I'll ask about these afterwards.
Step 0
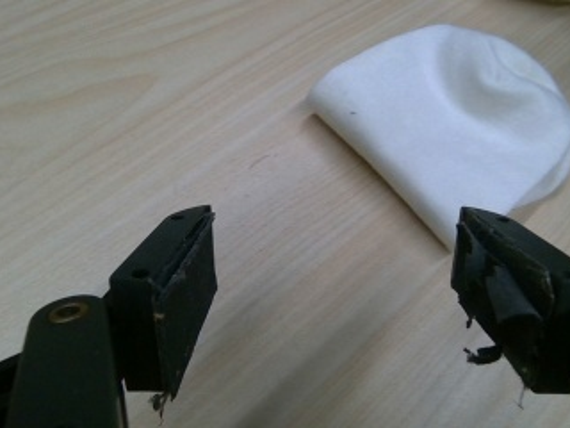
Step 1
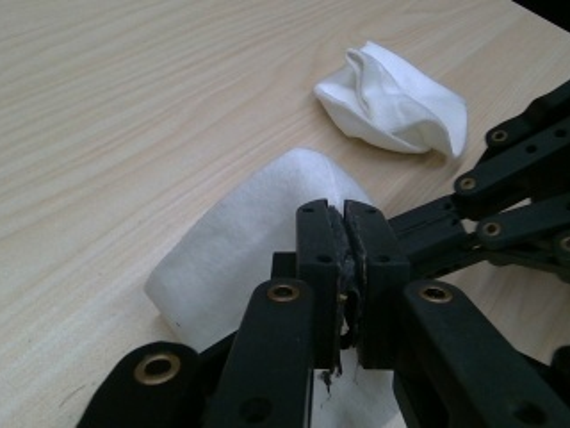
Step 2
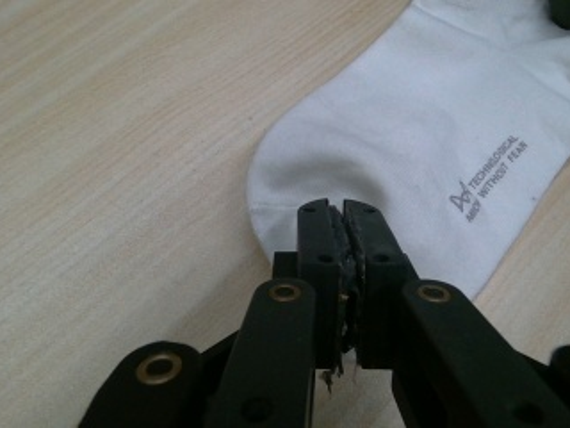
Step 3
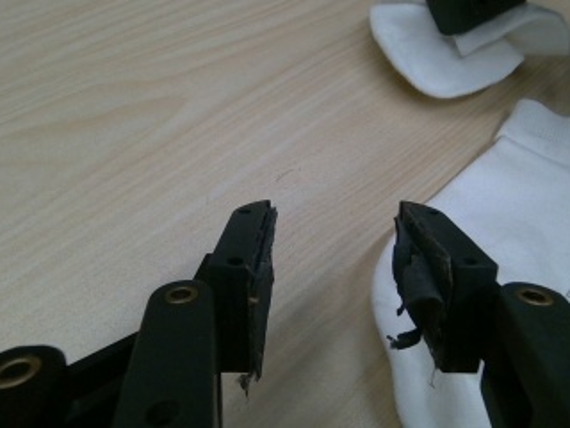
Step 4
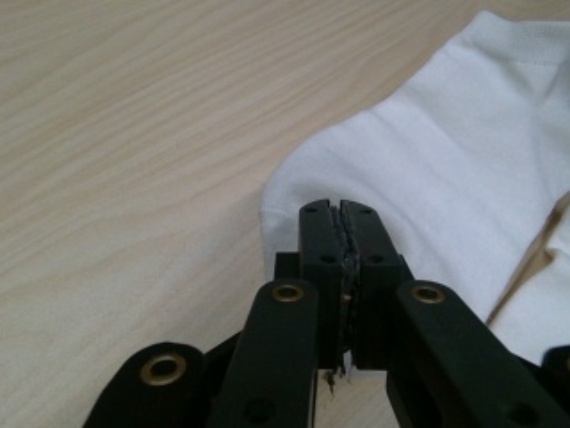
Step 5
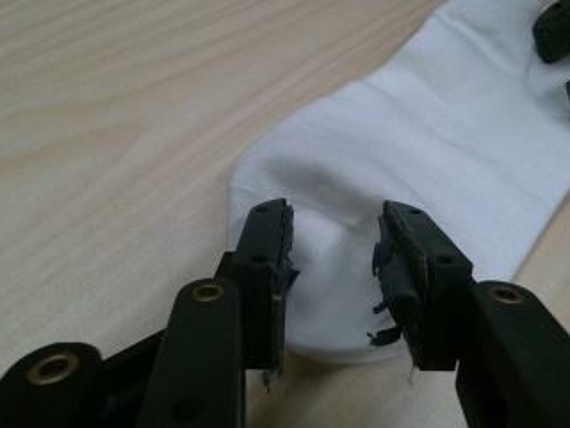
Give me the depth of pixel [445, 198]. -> 11.6 centimetres
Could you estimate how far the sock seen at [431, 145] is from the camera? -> 12.9 centimetres
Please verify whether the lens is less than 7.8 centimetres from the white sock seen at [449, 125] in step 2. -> No
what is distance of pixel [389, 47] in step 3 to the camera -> 18.8 centimetres
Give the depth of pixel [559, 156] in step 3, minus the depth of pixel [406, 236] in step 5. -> 9.2 centimetres
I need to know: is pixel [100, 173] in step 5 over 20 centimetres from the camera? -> No
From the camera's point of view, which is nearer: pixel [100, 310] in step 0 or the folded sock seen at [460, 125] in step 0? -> Pixel [100, 310] in step 0
